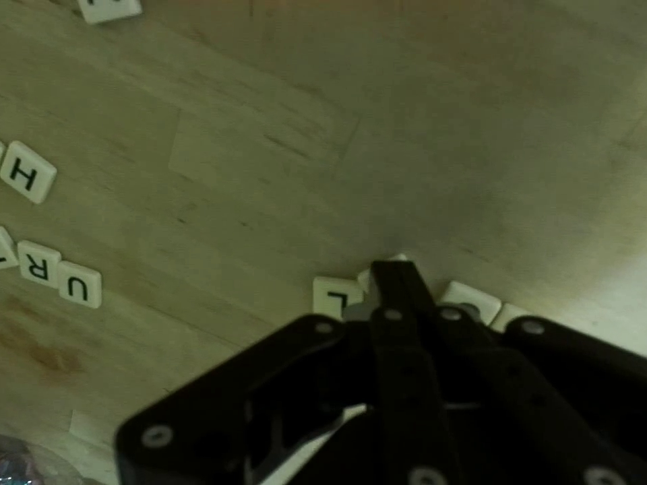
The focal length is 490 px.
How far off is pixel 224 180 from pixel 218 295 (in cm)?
5.2

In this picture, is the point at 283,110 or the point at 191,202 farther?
the point at 191,202

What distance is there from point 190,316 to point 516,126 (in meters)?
0.145

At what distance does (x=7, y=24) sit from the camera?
0.529 feet

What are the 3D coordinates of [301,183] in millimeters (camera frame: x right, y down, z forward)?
(-8, -20, 168)

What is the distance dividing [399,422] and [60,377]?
22.9 centimetres

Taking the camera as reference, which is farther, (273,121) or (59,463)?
(59,463)

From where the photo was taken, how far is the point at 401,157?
15.7cm

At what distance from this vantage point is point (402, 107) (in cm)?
14.9

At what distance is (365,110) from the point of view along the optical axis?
152 mm

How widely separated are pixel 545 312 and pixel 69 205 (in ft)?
0.601

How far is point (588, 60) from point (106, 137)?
15.4cm

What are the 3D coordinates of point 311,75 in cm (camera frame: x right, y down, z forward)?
(-0.4, -5.1, 15.0)

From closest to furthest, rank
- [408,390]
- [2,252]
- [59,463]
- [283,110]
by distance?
1. [408,390]
2. [283,110]
3. [2,252]
4. [59,463]

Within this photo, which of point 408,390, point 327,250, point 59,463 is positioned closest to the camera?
point 408,390

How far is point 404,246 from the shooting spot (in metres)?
0.172

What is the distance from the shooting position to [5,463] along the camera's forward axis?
0.890 feet

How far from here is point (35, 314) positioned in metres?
0.231

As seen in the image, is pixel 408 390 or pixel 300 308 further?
pixel 300 308

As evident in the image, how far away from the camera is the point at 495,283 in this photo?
0.172 metres

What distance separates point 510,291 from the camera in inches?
6.76

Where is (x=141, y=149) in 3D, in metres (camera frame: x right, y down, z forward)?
(-0.065, -0.033, 0.174)
